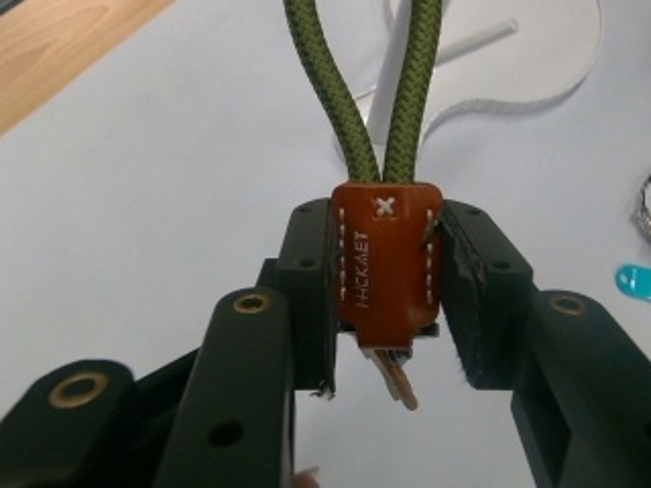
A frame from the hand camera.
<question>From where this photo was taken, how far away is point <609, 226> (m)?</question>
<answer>0.298 m</answer>
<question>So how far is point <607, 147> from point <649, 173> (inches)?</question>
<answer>1.5 in</answer>
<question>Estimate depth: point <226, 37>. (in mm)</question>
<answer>313 mm</answer>
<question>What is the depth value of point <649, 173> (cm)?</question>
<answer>30.9 cm</answer>
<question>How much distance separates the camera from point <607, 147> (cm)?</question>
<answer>31.2 cm</answer>
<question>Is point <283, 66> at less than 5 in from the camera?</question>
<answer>nope</answer>
